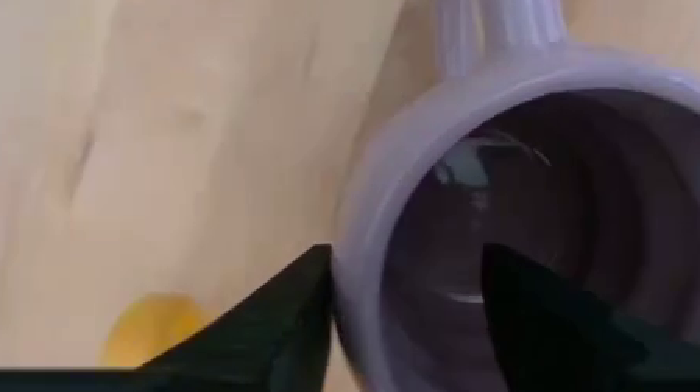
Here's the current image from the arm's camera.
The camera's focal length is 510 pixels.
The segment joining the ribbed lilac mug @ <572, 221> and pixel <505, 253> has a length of four centimetres.
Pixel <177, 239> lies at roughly eighteen centimetres from the camera.
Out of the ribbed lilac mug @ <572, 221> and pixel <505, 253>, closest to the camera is pixel <505, 253>.
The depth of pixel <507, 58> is eight centimetres.
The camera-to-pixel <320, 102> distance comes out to eighteen centimetres.
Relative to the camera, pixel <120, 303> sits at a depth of nineteen centimetres.
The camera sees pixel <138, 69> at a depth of eighteen centimetres.
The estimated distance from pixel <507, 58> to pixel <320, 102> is eleven centimetres.
